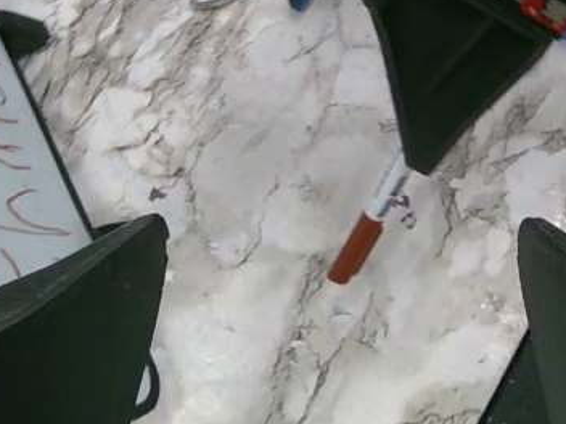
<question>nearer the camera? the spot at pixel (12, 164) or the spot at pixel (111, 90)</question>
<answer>The spot at pixel (12, 164).</answer>
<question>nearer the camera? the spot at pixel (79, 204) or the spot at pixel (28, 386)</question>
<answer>The spot at pixel (28, 386).</answer>
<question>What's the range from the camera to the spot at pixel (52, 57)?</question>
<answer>38.6 cm, roughly.</answer>
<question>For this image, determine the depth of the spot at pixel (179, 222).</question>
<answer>Estimated at 35.5 cm.</answer>
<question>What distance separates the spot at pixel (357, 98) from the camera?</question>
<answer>Depth: 36.7 cm.</answer>
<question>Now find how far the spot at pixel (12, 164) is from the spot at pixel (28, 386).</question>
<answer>24.0 cm</answer>
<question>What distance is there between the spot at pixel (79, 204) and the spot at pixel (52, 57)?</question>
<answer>Approximately 10.5 cm.</answer>
